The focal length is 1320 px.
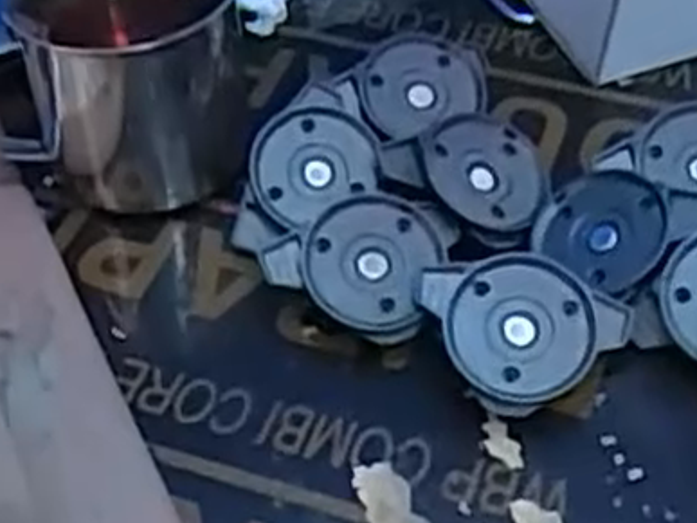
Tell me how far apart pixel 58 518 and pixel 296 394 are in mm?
77

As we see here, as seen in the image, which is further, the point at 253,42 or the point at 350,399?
the point at 253,42

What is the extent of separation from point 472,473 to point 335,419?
0.137ft

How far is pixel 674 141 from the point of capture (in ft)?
1.381

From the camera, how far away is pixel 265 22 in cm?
50.4

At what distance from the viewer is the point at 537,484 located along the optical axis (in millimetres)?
360

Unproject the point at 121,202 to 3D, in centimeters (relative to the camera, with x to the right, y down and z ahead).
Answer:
(-7.5, -1.9, 43.6)

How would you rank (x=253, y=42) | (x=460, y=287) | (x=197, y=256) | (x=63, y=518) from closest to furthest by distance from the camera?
(x=63, y=518) → (x=460, y=287) → (x=197, y=256) → (x=253, y=42)

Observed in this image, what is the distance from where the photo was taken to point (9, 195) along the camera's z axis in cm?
43.2

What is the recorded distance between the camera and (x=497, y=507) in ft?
1.166

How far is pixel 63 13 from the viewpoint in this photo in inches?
18.08

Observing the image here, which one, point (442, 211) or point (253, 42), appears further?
point (253, 42)

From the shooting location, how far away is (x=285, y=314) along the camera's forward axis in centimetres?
39.7

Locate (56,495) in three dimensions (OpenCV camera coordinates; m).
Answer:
(-0.077, 0.062, 0.348)

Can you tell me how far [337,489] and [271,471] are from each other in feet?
0.062

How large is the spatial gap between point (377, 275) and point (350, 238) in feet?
0.044

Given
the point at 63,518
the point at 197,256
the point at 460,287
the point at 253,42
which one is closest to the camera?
the point at 63,518

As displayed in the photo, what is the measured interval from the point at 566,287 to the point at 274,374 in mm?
88

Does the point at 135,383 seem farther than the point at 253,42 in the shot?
No

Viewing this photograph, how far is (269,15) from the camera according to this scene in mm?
503

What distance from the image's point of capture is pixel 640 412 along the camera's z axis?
37.6 cm

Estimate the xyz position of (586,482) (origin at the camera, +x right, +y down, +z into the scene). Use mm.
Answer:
(64, 60, 360)

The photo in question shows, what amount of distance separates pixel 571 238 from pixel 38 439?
167 mm
